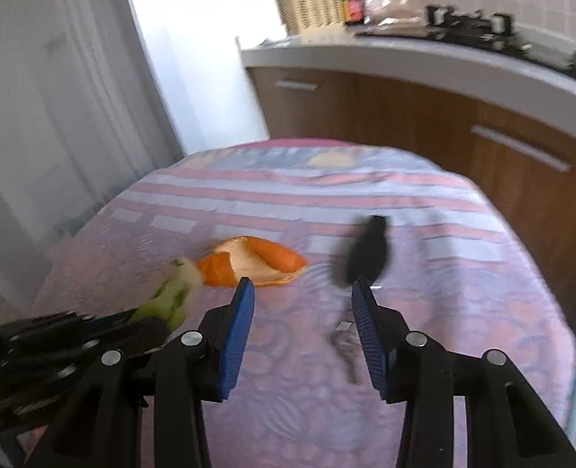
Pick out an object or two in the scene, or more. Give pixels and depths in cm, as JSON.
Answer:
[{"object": "black key fob", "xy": [367, 253], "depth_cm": 20.8}, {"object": "orange peel", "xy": [257, 267], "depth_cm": 21.0}, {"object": "wicker basket", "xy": [311, 7], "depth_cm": 58.5}, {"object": "patterned cloth", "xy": [306, 423], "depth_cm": 14.4}, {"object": "kitchen worktop", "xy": [442, 57], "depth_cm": 25.8}]

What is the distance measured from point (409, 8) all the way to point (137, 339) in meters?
1.048

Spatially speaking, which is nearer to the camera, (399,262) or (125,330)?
(125,330)

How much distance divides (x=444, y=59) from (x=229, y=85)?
58.1cm

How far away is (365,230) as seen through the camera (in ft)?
0.733

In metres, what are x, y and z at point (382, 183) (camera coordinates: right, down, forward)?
(0.093, -0.049, 0.263)

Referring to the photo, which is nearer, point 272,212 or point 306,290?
point 306,290

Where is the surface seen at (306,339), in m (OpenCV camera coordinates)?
(0.012, 0.073, 0.184)

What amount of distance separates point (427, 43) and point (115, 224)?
529 millimetres

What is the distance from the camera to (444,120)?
32.7cm

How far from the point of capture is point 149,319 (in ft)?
0.468

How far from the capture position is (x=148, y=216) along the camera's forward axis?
0.323m

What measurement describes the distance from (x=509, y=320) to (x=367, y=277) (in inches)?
4.52

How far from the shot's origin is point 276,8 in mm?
611

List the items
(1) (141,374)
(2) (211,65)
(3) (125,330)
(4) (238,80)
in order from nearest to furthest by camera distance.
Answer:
(1) (141,374), (3) (125,330), (2) (211,65), (4) (238,80)

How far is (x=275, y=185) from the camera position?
0.303m

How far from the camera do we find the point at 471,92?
25.5cm

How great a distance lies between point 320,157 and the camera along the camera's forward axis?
0.325 meters
